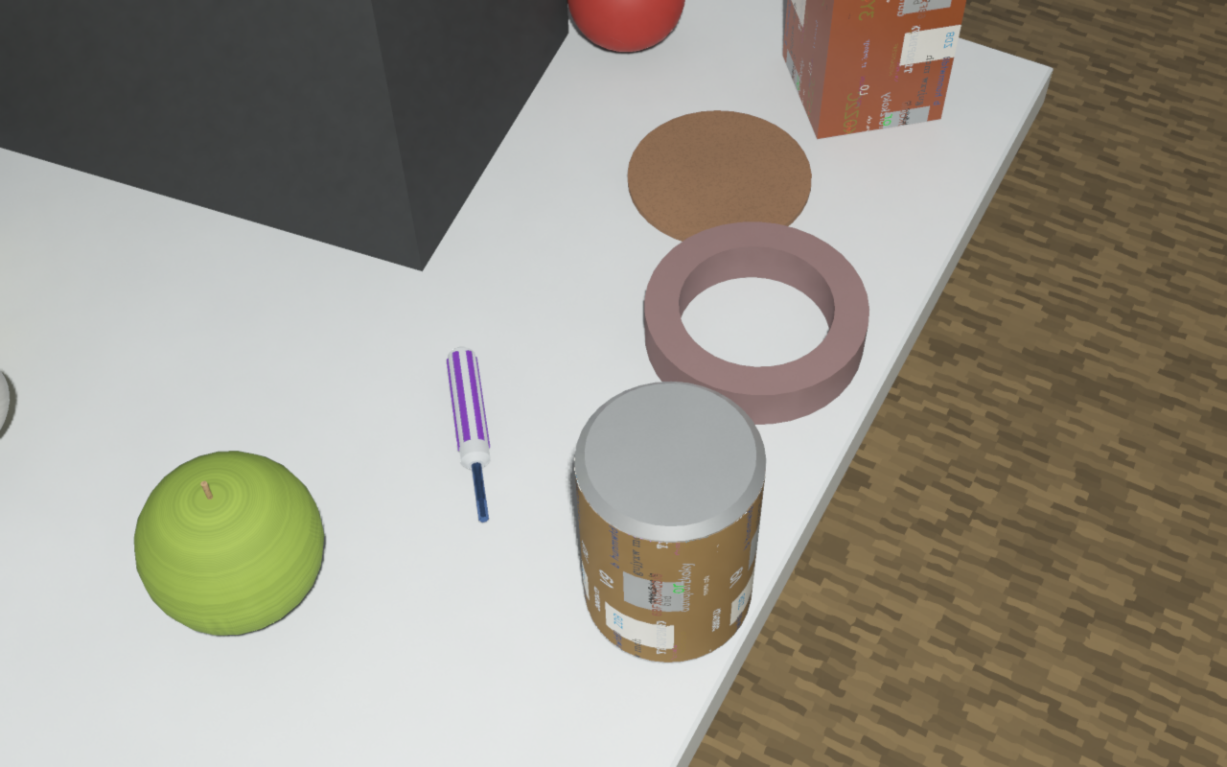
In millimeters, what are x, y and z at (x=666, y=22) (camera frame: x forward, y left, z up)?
(838, -30, 204)

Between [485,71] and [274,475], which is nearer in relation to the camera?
[274,475]

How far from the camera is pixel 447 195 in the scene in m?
0.77

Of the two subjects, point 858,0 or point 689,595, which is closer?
point 689,595

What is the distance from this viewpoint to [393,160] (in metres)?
0.71

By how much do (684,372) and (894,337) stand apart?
0.379ft

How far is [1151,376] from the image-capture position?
184.2 centimetres

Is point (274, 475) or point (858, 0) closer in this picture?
point (274, 475)

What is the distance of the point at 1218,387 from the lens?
1830 mm

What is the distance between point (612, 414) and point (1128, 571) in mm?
1263

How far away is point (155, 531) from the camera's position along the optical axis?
1.978 feet

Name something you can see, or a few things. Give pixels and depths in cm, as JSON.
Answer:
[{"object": "screwdriver", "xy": [470, 419], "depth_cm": 69.6}, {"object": "can", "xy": [669, 519], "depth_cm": 55.0}]

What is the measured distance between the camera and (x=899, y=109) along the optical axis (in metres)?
0.82

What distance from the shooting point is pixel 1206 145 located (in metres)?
2.08

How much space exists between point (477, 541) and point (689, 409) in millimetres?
145

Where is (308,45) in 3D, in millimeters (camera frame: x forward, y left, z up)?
(667, 138, 152)

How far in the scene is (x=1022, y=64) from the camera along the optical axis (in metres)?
0.85

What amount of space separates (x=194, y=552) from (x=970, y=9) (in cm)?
192.5
